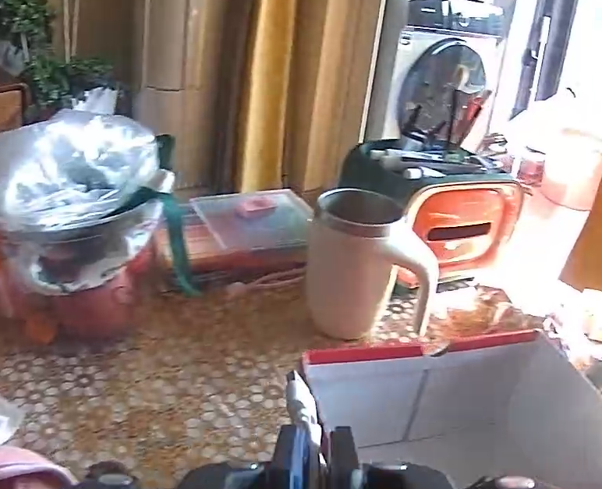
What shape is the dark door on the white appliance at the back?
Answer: The dark door is round.
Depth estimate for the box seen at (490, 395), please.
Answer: roughly 46.6 centimetres
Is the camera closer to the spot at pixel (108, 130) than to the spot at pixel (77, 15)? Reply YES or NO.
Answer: YES
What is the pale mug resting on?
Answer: The mug is resting on a table with a brown and white patterned surface.
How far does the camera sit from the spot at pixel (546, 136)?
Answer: roughly 261.3 centimetres
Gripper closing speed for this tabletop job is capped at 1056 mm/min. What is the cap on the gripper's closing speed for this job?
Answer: The gripper's closing speed is capped at 1056 mm/min.
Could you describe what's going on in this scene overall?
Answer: A gripper is reaching over a cluttered, sunlit table with a patterned covering. On it are a pale mug, an open box, an orange and green container with items on top, and a clear bag over a tub-like container. Curtains, a leafy plant and a white appliance with a dark round door are in the background.
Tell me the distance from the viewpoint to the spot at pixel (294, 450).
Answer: roughly 11.5 centimetres
